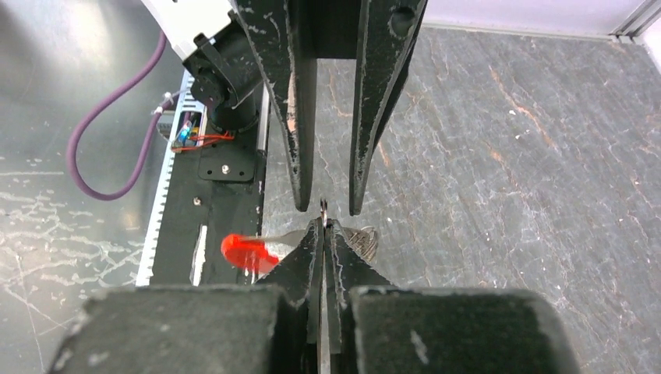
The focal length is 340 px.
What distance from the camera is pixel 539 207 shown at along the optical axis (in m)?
0.464

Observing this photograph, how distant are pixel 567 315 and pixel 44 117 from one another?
0.709 meters

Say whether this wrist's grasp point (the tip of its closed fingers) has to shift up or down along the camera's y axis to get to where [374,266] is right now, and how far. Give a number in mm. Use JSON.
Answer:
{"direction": "down", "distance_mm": 78}

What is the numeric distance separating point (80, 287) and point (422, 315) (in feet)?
1.431

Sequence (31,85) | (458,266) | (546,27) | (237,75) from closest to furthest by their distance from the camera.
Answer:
1. (237,75)
2. (458,266)
3. (31,85)
4. (546,27)

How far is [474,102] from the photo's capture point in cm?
53.6

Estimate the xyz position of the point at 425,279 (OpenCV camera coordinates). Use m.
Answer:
(0.116, 0.110, 0.404)

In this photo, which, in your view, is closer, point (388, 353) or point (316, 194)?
point (388, 353)

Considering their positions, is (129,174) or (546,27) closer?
(129,174)

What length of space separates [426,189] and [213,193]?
0.917 ft

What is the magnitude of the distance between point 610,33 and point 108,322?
96.2 centimetres

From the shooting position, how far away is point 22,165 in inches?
16.10

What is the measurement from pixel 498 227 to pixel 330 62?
35.0 centimetres

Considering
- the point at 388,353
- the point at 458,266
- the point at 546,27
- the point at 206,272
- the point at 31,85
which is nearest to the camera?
the point at 388,353

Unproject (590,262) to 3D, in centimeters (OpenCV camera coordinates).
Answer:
(34.2, 9.7, 43.7)

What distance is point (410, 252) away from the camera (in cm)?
41.7

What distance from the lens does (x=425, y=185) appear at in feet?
1.511

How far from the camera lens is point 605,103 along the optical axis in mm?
566

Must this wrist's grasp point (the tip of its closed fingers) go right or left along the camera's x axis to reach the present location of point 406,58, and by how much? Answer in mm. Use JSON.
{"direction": "right", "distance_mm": 30}

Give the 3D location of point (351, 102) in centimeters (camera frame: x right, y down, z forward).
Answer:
(3.5, -12.9, 50.9)

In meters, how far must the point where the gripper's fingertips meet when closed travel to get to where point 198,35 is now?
0.268

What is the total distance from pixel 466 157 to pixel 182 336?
50.8 centimetres

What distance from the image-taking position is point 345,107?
0.504 metres

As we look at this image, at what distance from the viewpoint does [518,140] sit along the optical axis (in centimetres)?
51.2

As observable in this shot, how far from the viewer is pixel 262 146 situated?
458 mm

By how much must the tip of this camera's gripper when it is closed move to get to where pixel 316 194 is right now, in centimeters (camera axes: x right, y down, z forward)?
(-1.4, -0.9, 28.8)

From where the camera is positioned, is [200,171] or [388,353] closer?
[388,353]
